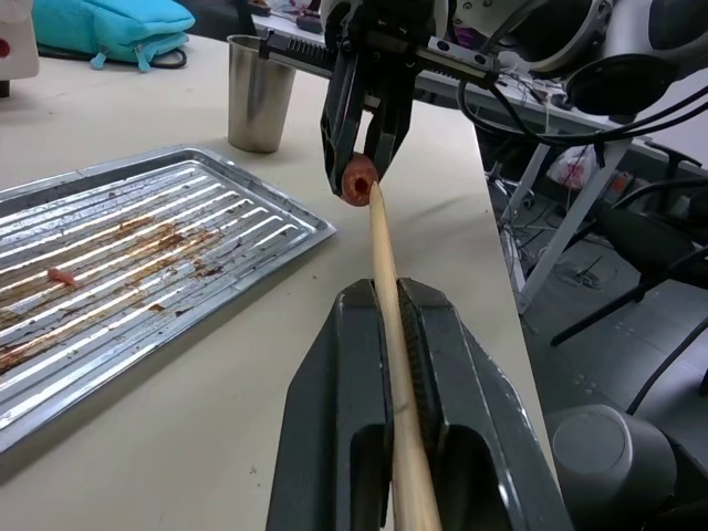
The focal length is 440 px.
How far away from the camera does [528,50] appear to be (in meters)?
0.286

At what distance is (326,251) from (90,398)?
0.156 metres

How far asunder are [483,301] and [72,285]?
230 mm

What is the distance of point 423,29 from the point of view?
19.9 centimetres

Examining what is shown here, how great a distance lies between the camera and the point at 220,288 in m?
0.226

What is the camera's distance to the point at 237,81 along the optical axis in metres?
0.372

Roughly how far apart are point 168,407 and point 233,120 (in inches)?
11.82

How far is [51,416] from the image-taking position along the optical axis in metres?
0.144

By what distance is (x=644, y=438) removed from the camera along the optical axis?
336 mm

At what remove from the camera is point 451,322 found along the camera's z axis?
74 millimetres

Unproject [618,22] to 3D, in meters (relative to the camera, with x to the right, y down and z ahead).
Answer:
(0.170, -0.157, 0.277)

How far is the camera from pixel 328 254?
274 mm

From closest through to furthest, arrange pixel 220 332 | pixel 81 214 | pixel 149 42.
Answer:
pixel 220 332 → pixel 81 214 → pixel 149 42

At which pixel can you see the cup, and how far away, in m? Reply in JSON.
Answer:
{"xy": [260, 92], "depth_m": 0.374}

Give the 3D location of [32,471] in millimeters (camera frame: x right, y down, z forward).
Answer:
(-99, 63, 133)

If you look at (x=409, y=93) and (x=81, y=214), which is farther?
(x=81, y=214)

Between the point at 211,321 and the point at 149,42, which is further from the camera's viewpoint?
the point at 149,42

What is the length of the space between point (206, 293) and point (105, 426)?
0.274ft
